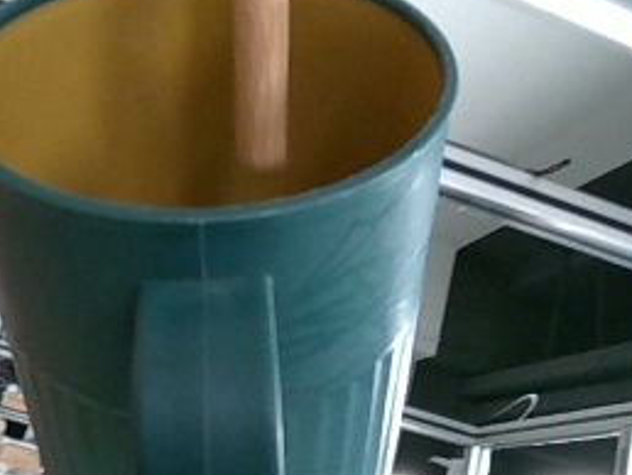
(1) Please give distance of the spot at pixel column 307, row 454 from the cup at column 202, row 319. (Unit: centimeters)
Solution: About 4 cm, straight-line.
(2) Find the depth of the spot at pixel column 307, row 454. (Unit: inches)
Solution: 6 in.
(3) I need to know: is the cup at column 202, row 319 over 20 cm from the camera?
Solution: nope
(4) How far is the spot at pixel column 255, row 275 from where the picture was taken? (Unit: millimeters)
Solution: I'd estimate 124 mm.
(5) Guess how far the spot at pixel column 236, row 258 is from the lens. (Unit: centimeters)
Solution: I'd say 12 cm.
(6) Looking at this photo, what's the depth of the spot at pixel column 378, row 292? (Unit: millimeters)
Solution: Around 139 mm.
